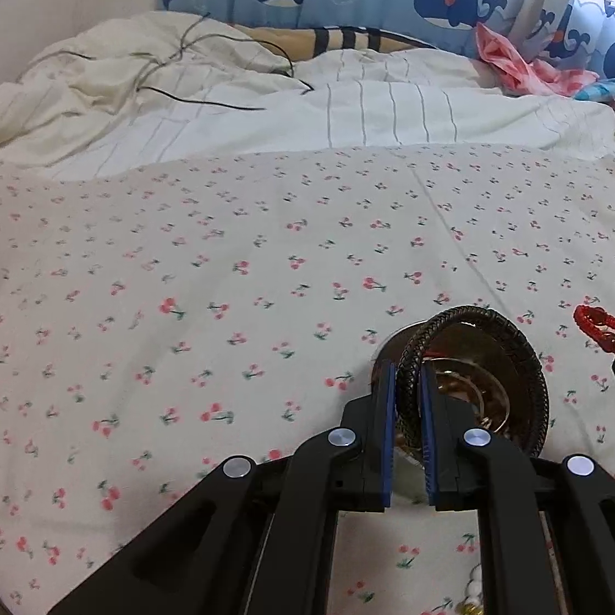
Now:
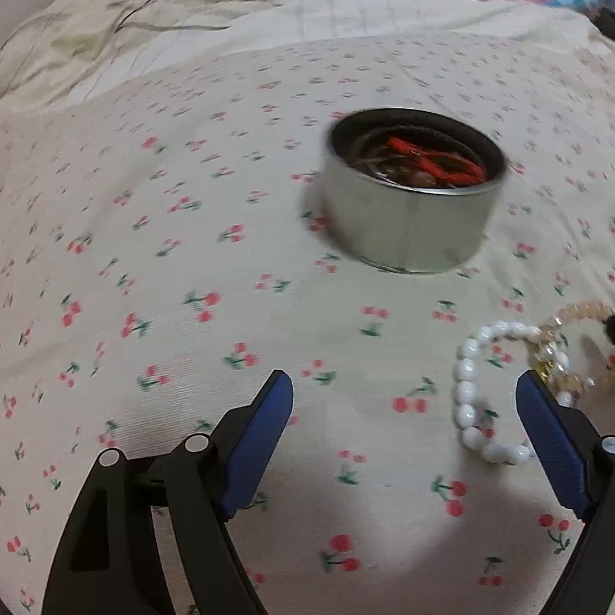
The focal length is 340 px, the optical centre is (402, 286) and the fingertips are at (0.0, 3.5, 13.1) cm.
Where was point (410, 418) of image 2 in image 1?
out of view
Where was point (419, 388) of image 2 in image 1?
[441, 605]
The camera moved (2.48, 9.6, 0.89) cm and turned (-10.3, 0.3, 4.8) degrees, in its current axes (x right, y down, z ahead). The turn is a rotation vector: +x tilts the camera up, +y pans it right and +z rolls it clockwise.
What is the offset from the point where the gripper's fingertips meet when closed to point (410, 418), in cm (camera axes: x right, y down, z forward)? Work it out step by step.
In image 1: out of view, so can't triangulate
Estimated depth ~ 12.5 cm
Right of the camera ~ 0.3 cm
Down from the camera ~ 5.2 cm
Offset = (right, down, depth) - fingertips = (0.3, 5.2, 12.5) - (0.0, 3.5, 13.1) = (0.3, 1.7, -0.6) cm
If I closed now, would that point be between the fingertips? maybe
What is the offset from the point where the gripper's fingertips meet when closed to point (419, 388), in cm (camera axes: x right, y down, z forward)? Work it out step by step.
In image 1: (441, 605)
Lens distortion: too large to triangulate
Estimated depth ~ 13.3 cm
Right of the camera = (x - centre x) * depth / focal length = (419 - 402) * 13.3 / 340 = 0.7 cm
Down from the camera = (y - centre y) * depth / focal length = (388 - 286) * 13.3 / 340 = 4.0 cm
Offset = (right, down, depth) - fingertips = (0.7, 4.0, 13.3) - (0.0, 3.5, 13.1) = (0.7, 0.5, 0.2) cm
If I closed now, would that point be between the fingertips? yes
